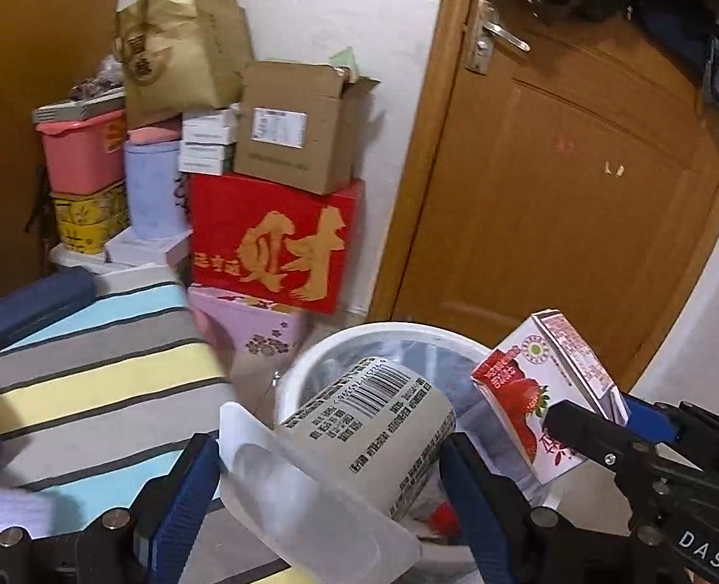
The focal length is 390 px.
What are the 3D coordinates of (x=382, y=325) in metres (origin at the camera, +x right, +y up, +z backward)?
(0.022, -0.032, -0.380)

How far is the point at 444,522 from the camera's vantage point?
0.28m

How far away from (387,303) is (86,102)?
0.94 m

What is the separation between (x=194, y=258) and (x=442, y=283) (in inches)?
25.31

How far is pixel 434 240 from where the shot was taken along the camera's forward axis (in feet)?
3.15

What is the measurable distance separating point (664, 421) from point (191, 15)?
89.4cm

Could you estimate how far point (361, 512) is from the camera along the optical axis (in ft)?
0.28

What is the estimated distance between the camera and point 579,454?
14.0cm

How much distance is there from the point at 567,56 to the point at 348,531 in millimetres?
956

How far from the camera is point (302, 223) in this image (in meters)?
0.86

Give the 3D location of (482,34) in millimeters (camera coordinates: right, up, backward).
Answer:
(269, 555, -682)

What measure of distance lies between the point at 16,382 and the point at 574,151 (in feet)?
3.39

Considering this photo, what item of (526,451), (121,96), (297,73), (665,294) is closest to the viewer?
(526,451)

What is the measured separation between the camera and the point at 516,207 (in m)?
0.87

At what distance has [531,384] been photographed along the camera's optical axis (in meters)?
0.16

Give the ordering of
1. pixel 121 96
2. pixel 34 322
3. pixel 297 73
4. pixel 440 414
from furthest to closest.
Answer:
pixel 121 96
pixel 297 73
pixel 34 322
pixel 440 414

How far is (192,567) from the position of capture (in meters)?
0.16

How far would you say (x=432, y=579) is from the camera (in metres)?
0.21

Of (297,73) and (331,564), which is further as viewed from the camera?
(297,73)

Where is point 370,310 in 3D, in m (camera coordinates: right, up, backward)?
(0.031, -0.052, -1.108)

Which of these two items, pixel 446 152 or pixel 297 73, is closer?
pixel 297 73

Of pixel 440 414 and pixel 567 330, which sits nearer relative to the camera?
pixel 440 414

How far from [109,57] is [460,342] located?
3.916 feet
